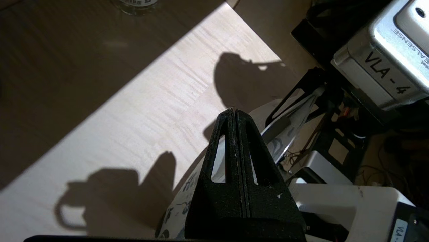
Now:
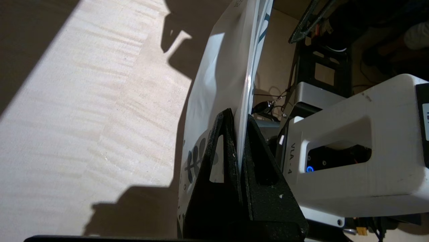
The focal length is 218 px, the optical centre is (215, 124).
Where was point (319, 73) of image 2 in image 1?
[334, 147]
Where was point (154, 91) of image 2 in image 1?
[202, 124]
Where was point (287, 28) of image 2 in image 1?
hidden
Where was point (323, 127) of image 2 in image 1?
[317, 199]
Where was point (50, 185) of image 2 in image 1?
[112, 164]
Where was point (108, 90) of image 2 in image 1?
[173, 112]
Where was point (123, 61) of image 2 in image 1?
[190, 94]
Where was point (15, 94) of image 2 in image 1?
[115, 93]
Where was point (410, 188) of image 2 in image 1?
out of view
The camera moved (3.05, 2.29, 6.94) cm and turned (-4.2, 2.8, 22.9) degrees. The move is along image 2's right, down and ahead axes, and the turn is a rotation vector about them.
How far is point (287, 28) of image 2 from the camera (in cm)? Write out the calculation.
Same point in image 1: hidden, so can't triangulate
Depth ≈ 141.7 cm
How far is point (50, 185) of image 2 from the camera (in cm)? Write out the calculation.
Same point in image 1: (112, 164)
Lens distortion: small
With the camera's turn undone = (112, 164) rotated by (4.2, -2.8, -22.9) degrees = (122, 188)
Disparity in x = 122 − 50 = 72 px
Pixels from centre = 122 − 215 = -93 px
Depth = (focal length × move right − pixels from centre × move ahead) ÷ disparity = (218 × 3.05 − (-93) × 6.94) ÷ 72 = (664.9 − (-645.42)) ÷ 72 = 1310.32 ÷ 72 = 18.2 cm
